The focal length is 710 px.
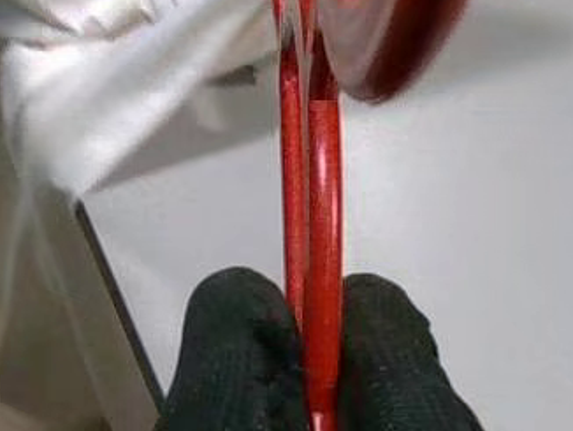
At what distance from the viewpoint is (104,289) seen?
310 mm

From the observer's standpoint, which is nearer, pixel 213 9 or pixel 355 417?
pixel 355 417

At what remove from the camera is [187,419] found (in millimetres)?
62

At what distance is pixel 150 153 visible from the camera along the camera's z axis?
0.358 metres

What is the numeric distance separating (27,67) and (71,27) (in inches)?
1.22

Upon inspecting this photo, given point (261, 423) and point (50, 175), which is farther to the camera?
point (50, 175)

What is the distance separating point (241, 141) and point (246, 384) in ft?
1.042

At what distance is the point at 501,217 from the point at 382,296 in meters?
0.301

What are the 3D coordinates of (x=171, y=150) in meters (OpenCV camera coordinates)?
(-0.059, -0.033, 0.363)

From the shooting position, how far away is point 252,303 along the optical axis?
76mm

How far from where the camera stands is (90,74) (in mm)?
347

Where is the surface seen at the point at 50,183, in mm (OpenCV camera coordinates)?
(-112, -15, 334)

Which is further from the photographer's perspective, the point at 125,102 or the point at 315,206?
the point at 125,102

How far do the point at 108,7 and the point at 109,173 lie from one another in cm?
8.9

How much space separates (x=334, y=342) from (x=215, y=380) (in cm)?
1.4

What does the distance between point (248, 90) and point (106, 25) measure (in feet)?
0.274

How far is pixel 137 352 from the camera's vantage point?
289mm

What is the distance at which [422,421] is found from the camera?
6.4 cm

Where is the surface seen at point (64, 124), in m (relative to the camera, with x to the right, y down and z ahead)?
(-0.107, -0.043, 0.341)

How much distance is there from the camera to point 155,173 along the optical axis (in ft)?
1.151

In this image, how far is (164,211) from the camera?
337 millimetres
